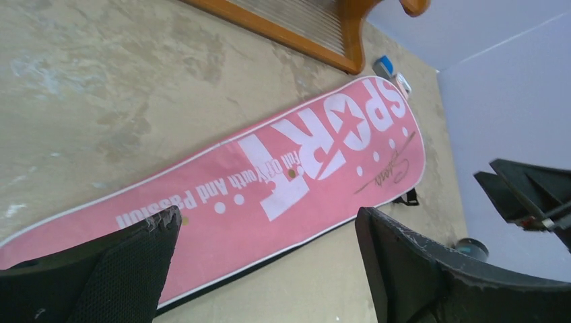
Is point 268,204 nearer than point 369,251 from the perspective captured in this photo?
No

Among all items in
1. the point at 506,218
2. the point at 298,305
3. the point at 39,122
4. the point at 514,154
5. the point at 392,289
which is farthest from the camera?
the point at 514,154

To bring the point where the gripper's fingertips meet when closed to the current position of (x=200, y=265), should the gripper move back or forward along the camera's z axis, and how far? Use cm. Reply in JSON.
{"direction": "forward", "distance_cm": 12.9}

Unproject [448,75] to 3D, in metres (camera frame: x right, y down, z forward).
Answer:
(0.496, -0.276, 0.895)

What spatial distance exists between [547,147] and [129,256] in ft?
2.95

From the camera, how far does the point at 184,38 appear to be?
0.35 metres

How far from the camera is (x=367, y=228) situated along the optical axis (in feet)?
0.47

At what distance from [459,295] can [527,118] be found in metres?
0.88

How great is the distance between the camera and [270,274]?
355 millimetres

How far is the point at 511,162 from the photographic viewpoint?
34.6cm

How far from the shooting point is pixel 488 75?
2.653 feet

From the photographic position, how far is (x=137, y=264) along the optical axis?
0.337ft

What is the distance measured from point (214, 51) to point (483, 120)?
0.77 meters

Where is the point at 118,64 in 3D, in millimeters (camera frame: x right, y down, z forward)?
(-178, -103, 298)

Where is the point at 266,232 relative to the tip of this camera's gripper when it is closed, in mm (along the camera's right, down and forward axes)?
(-18, 52, 180)

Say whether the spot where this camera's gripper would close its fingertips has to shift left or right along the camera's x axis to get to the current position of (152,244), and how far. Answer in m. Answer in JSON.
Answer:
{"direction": "left", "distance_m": 0.047}

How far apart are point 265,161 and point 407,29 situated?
0.59m

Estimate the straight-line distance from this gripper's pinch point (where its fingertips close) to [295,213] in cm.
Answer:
21.4

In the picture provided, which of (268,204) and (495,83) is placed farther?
(495,83)

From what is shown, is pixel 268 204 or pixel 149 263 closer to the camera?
pixel 149 263

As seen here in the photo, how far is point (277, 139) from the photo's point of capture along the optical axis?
1.250ft

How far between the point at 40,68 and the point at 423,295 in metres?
0.34

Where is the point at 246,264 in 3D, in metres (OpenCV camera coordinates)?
(-0.046, 0.106, 0.304)

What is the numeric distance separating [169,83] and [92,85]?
7.6cm

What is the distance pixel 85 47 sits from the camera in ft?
0.93

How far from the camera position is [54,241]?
0.769 feet

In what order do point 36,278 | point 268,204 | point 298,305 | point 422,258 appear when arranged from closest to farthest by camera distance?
1. point 36,278
2. point 422,258
3. point 268,204
4. point 298,305
